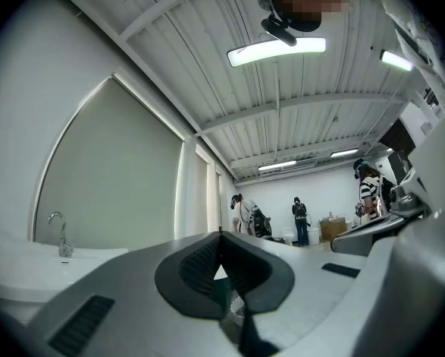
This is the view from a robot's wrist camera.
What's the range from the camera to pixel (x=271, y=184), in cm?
414.4 centimetres from the camera.
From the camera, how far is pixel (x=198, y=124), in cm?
That's 200.4 centimetres.
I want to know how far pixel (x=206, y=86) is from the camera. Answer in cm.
It's roughly 144.1 centimetres from the lens.
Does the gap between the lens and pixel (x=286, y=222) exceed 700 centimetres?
No.
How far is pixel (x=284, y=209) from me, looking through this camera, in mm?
Around 3696 millimetres.
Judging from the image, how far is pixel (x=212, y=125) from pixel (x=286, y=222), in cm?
About 379.1 centimetres, straight-line.
